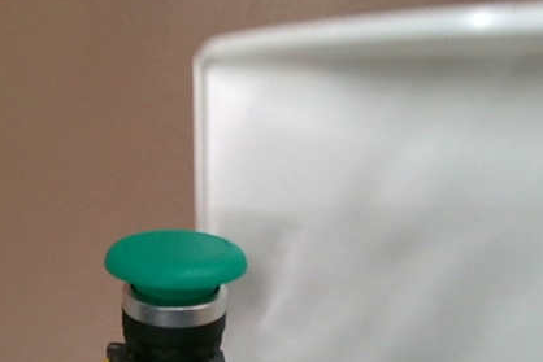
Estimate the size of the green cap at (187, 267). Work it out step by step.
True size ≈ 3.9 cm
Opposite edges: (107, 267), (246, 267)
Apparent size = 246 - 107 = 139 px
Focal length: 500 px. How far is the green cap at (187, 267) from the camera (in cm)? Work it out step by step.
Depth = focal length × true size / apparent size = 500 × 3.9 / 139 = 14.0 cm
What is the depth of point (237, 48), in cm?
24.0
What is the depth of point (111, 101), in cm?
26.9
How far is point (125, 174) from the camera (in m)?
0.28
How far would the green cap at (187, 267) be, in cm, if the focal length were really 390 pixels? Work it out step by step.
Depth = focal length × true size / apparent size = 390 × 3.9 / 139 = 10.9 cm
